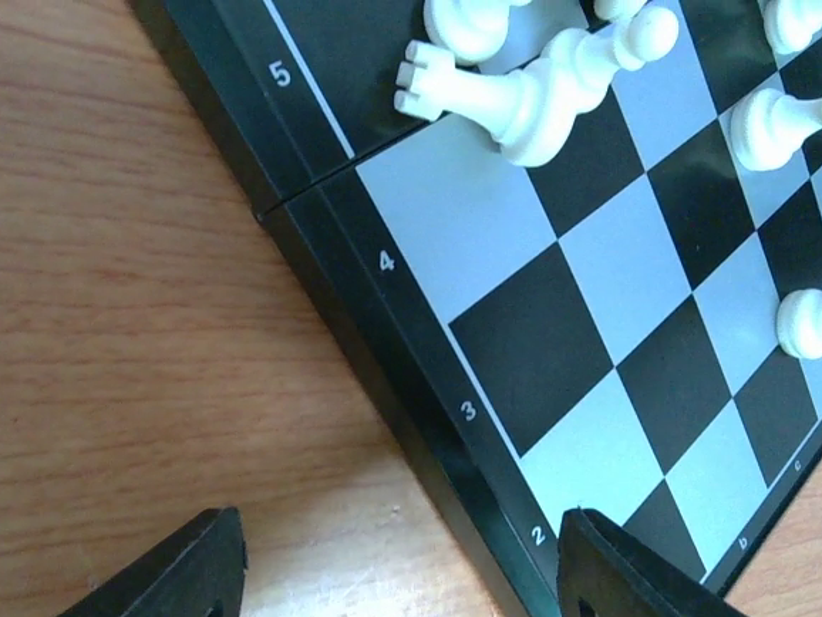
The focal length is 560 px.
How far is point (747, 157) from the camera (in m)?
0.140
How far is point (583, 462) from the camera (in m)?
0.117
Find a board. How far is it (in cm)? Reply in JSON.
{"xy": [555, 327], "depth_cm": 11.2}
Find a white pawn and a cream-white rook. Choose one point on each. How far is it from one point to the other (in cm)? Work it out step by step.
White pawn: at (774, 121), depth ≈ 13.4 cm
Cream-white rook: at (815, 323), depth ≈ 14.7 cm
Offset across the image ≈ 5.3 cm
Depth offset = 14.7 - 13.4 = 1.3 cm
Total distance = sqrt(offset across the image^2 + depth offset^2) = sqrt(5.3^2 + 1.3^2) = 5.5 cm
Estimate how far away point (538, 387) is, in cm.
11.0
